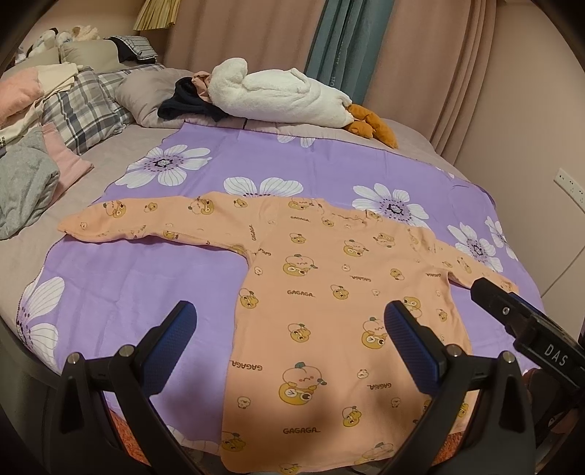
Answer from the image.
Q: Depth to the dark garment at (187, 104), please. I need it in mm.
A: 606
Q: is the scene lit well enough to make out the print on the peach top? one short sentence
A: Yes, the lighting is good enough to see the print clearly.
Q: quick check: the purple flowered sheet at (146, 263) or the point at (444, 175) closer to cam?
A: purple flowered sheet at (146, 263)
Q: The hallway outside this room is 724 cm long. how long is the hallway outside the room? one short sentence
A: The hallway is 724 cm long.
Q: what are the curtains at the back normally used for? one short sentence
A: They are used to block light and give privacy.
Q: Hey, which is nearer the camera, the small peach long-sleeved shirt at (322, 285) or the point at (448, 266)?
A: small peach long-sleeved shirt at (322, 285)
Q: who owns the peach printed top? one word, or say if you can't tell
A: Unknown
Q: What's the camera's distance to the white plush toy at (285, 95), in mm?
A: 593
